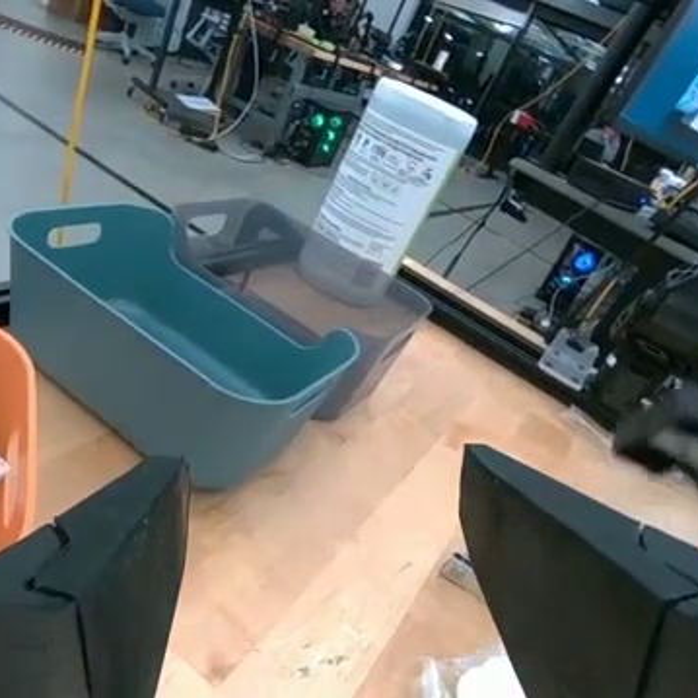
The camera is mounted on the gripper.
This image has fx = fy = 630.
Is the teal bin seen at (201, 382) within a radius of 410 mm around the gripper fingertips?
Yes.
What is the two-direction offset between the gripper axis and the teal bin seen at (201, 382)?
Left: 41 mm and down: 59 mm.
